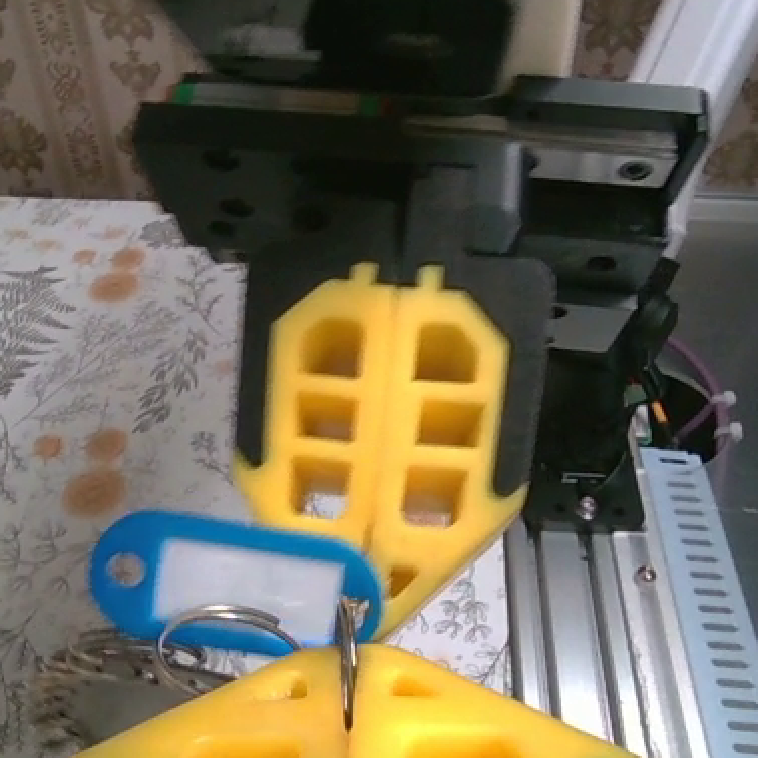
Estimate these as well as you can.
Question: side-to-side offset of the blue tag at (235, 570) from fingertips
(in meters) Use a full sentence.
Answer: Lining my fingers up with the blue tag at (235, 570) takes a sideways move of 0.017 m to the left.

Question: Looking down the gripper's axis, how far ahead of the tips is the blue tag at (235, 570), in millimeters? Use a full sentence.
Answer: In the gripper's forward direction, the gap from the tips to the blue tag at (235, 570) measures 31 mm.

